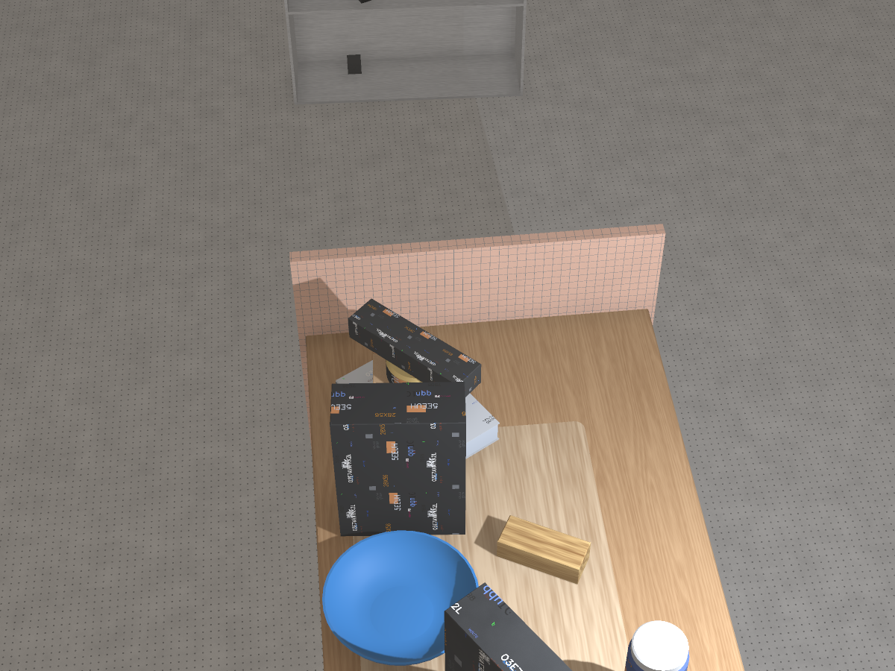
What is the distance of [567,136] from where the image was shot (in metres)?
3.634

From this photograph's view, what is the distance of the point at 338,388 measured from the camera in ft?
5.989

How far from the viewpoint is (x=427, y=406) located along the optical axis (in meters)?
1.805

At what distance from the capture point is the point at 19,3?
4.013m

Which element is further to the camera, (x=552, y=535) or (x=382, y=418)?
(x=552, y=535)

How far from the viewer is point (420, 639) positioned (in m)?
1.847

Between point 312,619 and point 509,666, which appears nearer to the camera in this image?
point 509,666

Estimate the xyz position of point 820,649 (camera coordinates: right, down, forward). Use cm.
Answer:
(66.1, 55.8, 268.4)

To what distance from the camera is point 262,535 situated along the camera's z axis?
285.5 centimetres

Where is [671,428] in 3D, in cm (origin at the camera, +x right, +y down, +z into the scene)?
(30.7, 12.7, 207.5)

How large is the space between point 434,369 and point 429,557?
0.781ft

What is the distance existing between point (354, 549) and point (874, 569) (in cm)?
129.1

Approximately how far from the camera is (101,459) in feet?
9.774

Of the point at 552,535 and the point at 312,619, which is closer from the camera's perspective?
the point at 552,535

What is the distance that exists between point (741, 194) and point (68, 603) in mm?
1756

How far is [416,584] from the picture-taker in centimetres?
190.0

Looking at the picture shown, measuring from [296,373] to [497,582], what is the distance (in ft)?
4.265
